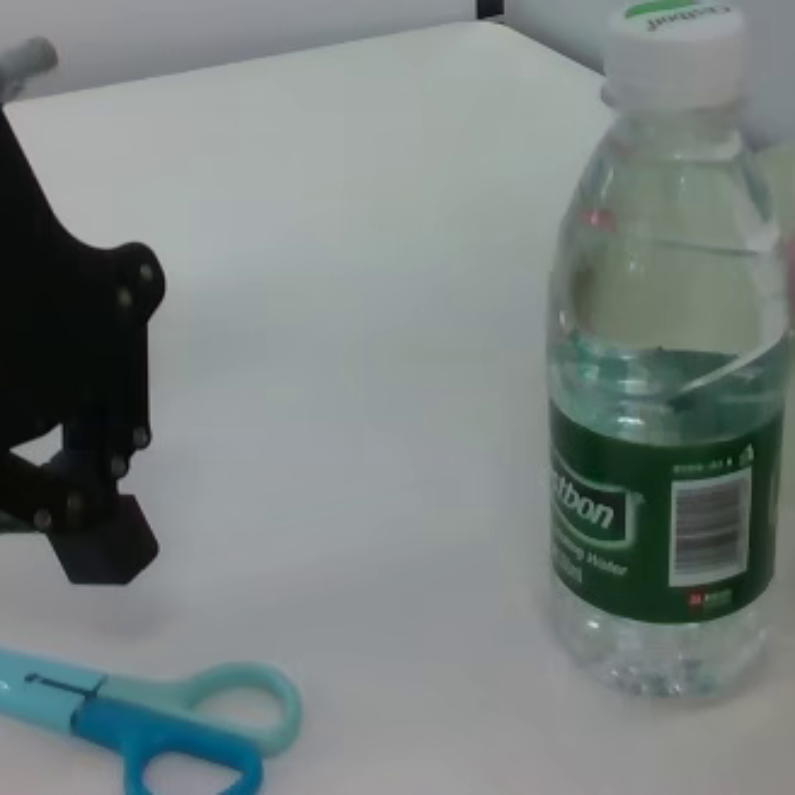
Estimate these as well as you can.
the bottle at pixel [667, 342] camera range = 34.3 centimeters.
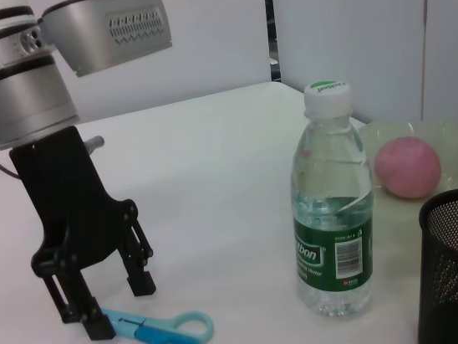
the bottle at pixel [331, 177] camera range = 34.8 centimeters.
